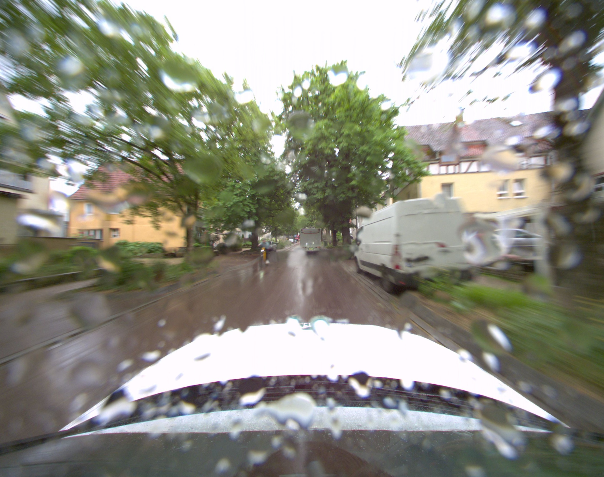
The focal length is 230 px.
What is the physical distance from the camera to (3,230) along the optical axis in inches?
366

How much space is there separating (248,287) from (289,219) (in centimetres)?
3201

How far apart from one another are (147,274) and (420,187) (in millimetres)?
16770

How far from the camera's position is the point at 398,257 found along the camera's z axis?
5661mm

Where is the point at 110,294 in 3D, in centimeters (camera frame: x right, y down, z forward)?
(-520, 151, 598)

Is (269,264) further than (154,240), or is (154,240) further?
(154,240)

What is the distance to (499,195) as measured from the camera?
1865cm

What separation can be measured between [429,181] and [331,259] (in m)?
9.01

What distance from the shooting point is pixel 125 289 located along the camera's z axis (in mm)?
6452

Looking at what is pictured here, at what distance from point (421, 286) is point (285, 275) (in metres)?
5.71

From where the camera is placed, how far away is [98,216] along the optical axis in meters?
21.7

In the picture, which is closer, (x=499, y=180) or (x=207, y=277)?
(x=207, y=277)

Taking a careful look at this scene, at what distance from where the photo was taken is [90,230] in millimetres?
21832

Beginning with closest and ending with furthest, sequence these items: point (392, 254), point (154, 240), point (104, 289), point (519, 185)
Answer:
point (392, 254), point (104, 289), point (519, 185), point (154, 240)

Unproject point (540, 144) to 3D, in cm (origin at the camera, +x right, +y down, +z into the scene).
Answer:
(315, -123, 304)

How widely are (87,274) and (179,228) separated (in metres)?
13.2

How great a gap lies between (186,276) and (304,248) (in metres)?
15.2

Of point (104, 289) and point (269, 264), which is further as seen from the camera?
point (269, 264)

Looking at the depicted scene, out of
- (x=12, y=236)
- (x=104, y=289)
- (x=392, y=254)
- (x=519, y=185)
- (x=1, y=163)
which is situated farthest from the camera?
(x=519, y=185)

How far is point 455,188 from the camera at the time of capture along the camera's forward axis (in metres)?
16.1

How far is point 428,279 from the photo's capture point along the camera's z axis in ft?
18.1

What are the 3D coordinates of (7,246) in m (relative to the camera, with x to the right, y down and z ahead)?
(-12.37, 0.36, 9.37)

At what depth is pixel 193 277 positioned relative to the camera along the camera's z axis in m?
8.60
